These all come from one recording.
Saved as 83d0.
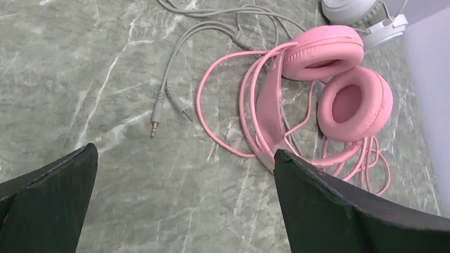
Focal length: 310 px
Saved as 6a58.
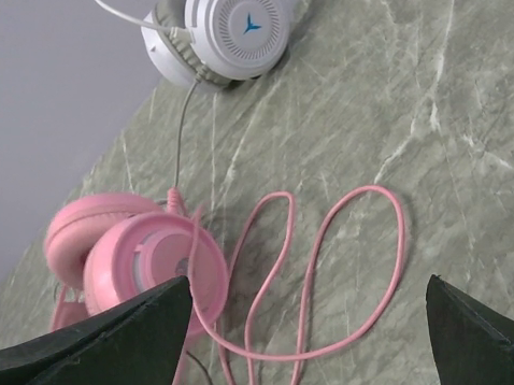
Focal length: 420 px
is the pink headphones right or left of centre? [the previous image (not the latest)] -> right
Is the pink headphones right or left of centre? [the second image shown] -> left
